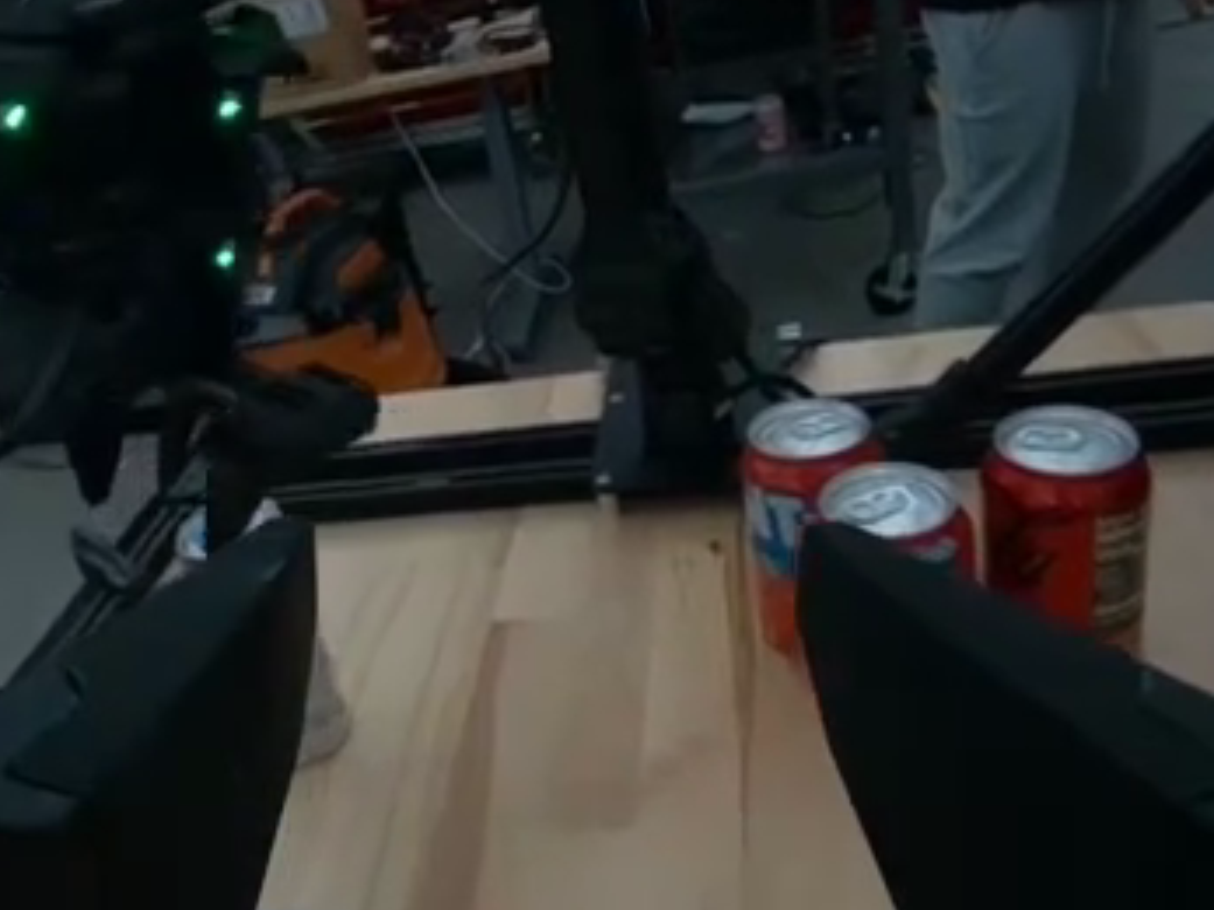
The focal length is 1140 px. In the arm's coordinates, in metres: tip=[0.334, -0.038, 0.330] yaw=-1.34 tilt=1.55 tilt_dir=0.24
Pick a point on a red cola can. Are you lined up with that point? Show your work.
Red cola can: pixel (890, 498)
Going straight down, the gripper lands: below the image
Error right in the image: about 0.128 m
Error up in the image: about 0.317 m
Image right, in the arm's axes = (cos(yaw), sin(yaw)) = (cos(-1.34), sin(-1.34)) = (0.229, -0.973)
Image up, in the arm's axes = (-sin(yaw), cos(yaw)) = (0.973, 0.229)
Move = error right * image right + error up * image up = 0.128 * (0.229, -0.973) + 0.317 * (0.973, 0.229) = (0.338, -0.052) m
Target = tip + move = (0.334, -0.038) + (0.338, -0.052) = (0.672, -0.090) m
Length of the move = sqrt(0.338^2 + (-0.052)^2) = 0.342 m
Lined up (within 0.02 m)? 0.342 >= 0.02, so no
